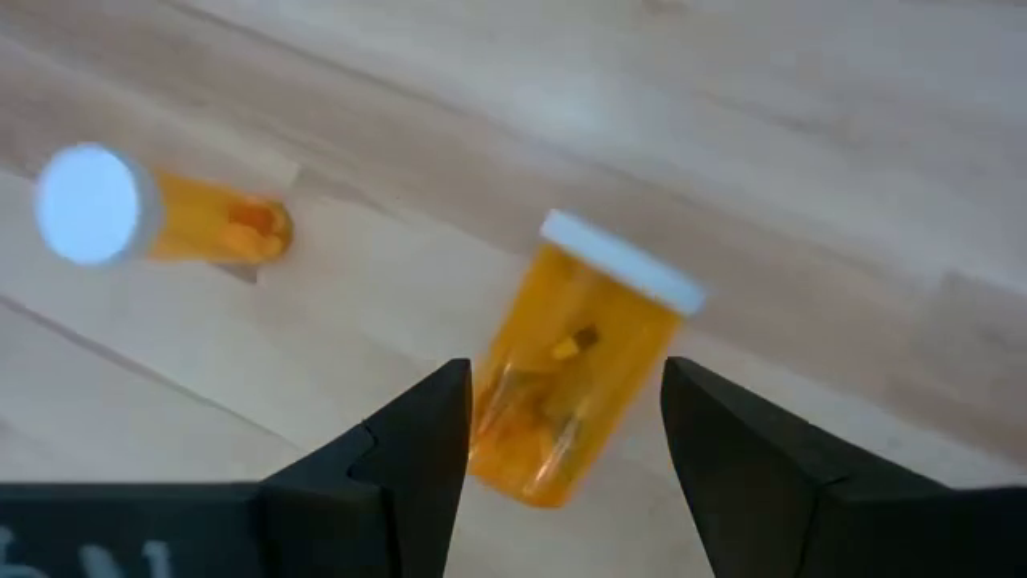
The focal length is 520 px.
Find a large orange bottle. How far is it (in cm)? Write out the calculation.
Position in the image: (572, 362)
Endpoints: (498, 334), (632, 401)
Size in the image = √((632 - 498)² + (401 - 334)²) = 150 px
Actual size ≈ 4.2 cm
Depth = focal length · actual size / size in the image = 520 · 4.2 / 150 = 14.6 cm
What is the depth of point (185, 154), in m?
0.176
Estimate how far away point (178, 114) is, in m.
0.176
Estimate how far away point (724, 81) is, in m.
0.148
